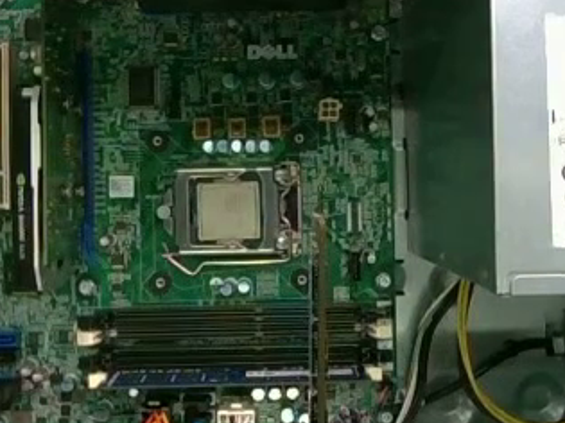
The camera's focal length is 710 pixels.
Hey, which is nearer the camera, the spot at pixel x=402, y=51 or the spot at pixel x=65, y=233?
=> The spot at pixel x=65, y=233
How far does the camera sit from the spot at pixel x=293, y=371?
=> 368 mm
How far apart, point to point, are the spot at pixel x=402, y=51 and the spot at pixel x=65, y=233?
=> 200 mm
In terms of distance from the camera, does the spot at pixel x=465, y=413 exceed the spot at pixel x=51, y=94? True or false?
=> True
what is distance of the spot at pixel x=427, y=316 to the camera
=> 376 mm
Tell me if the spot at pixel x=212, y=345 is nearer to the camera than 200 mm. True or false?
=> False
